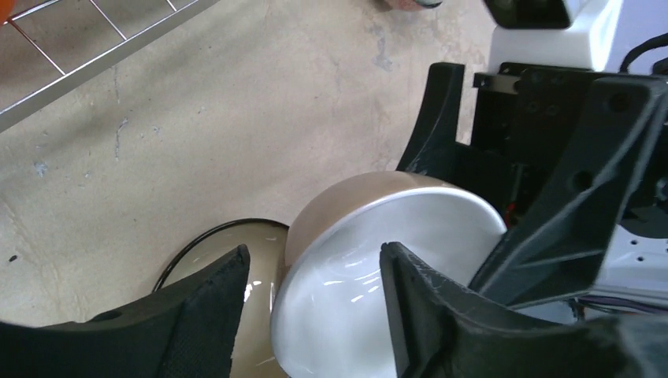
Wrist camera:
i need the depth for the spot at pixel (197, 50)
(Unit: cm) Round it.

27cm, roughly.

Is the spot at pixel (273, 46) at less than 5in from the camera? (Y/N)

N

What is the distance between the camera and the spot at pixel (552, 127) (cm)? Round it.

It's 17cm away.

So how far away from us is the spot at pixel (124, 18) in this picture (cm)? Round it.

Somewhere near 23cm.

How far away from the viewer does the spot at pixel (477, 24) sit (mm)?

It's roughly 571mm from the lens.

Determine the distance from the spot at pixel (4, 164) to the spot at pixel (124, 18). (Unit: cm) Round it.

Around 12cm.

